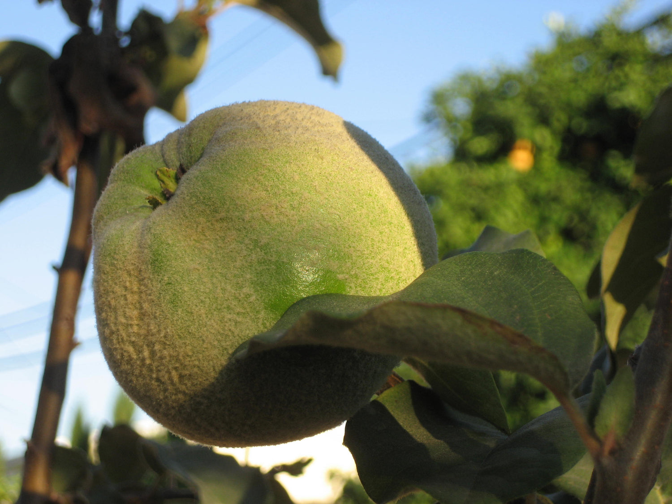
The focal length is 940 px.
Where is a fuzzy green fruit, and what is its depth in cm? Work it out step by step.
Pixel: (249, 268)
Edges: (155, 419), (341, 120)
Apparent span = √((341 - 155)² + (419 - 120)²) = 352 px
Physical span ≈ 8.6 cm
Distance = focal length × physical span / apparent span = 940 × 8.6 / 352 = 23.0 cm
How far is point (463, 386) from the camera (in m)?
0.249
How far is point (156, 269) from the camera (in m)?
0.227
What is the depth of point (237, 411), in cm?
22.7
